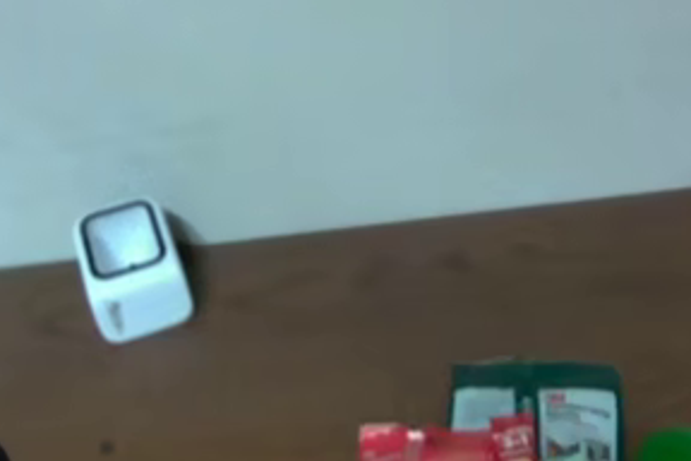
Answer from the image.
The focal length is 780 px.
In image terms, which way, right or left, should the gripper shift to go from the white barcode scanner over to the red snack packet at 512,428?

right

If a divider were set up midway between the red snack packet at 512,428 and the white barcode scanner, which compartment would the red snack packet at 512,428 end up in, from the camera's view: left or right?

right

